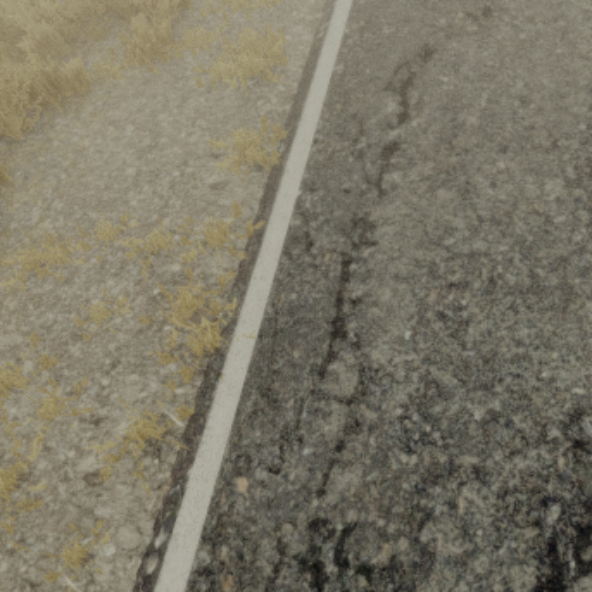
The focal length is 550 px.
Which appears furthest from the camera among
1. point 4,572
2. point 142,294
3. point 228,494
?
point 142,294

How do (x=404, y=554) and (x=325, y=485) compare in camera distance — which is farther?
(x=325, y=485)

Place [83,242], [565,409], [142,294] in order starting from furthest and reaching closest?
[83,242]
[142,294]
[565,409]

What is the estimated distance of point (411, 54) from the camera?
5166 millimetres

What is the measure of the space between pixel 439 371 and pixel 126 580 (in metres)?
2.06

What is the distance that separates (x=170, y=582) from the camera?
2.85 m

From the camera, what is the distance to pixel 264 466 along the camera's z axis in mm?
3088

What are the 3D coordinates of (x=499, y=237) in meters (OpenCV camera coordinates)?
(1.40, -0.40, 3.65)

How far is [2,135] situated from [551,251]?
5.06 m

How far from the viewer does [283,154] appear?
15.7 ft

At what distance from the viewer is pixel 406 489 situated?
9.11 feet

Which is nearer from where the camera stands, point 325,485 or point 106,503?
point 325,485

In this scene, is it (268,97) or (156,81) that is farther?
(156,81)

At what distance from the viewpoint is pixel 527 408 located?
286 centimetres

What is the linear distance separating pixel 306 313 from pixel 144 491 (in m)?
1.43

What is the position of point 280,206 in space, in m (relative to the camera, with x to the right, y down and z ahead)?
(-0.08, -0.65, 4.38)

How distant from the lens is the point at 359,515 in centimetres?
276

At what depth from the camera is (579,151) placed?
3.96m

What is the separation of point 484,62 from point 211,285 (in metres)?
3.05

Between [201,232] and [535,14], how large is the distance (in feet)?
12.0

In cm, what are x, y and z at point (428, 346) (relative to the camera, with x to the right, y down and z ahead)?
(82, 31, 327)

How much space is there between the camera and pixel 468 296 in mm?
3424

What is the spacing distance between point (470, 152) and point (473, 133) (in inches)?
8.8
